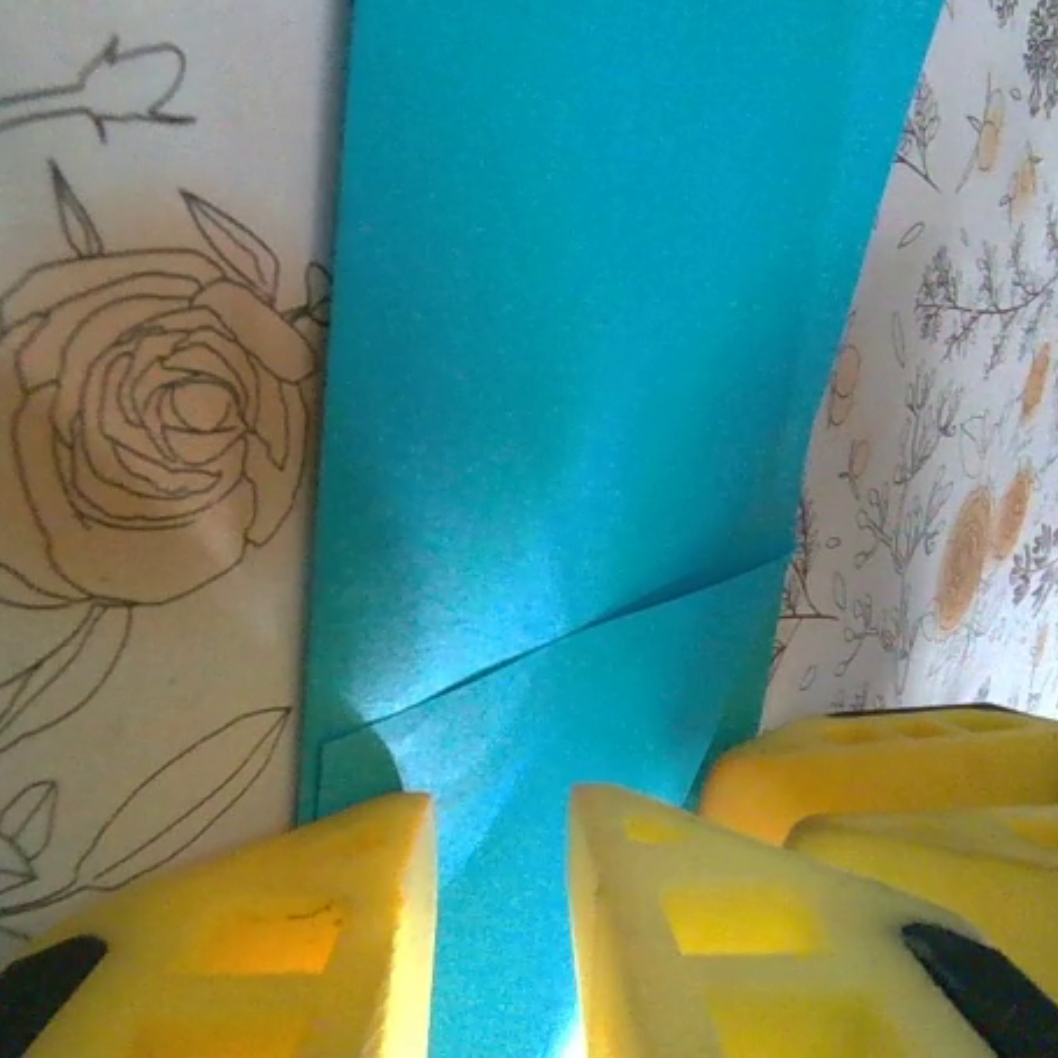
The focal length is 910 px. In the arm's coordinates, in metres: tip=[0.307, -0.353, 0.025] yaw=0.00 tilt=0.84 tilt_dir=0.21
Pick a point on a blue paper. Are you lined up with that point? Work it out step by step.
Blue paper: at (619, 149)
Going straight down, the gripper lands at: (451, 804)
Offset right in the picture ≈ 0.024 m
Offset up in the picture ≈ 0.067 m
Picture right, in the arm's axes = (cos(yaw), sin(yaw)) = (cos(0.00), sin(0.00)) = (1.000, 0.000)
Picture up, in the arm's axes = (-sin(yaw), cos(yaw)) = (0.000, 1.000)
Move = offset right * picture right + offset up * picture up = 0.024 * (1.000, 0.000) + 0.067 * (0.000, 1.000) = (0.024, 0.067) m
Goal = tip + move = (0.307, -0.353) + (0.024, 0.067) = (0.331, -0.286) m
Length of the move = sqrt(0.024^2 + 0.067^2) = 0.071 m
Lined up (within 0.02 m)? 0.071 >= 0.02, so no
